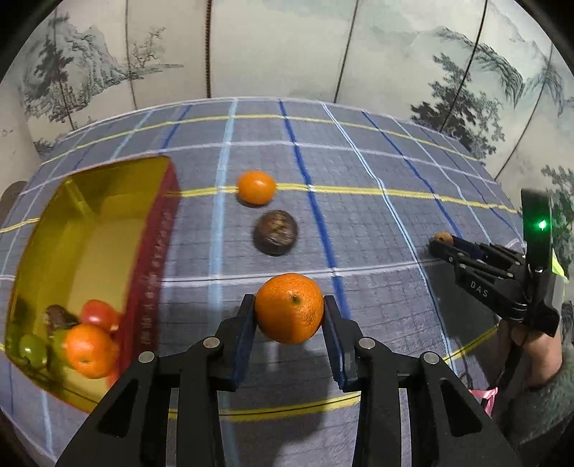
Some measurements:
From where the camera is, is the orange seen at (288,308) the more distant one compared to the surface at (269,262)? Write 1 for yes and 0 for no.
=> 0
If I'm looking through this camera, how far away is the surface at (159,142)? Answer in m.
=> 0.294
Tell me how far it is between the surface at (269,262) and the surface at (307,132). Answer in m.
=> 0.263
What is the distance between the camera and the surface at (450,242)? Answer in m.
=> 0.207
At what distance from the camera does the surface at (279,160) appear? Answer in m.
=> 0.282
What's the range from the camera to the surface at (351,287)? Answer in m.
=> 0.186
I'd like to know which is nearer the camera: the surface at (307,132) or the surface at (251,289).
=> surface at (251,289)
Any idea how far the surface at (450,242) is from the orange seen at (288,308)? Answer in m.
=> 0.221
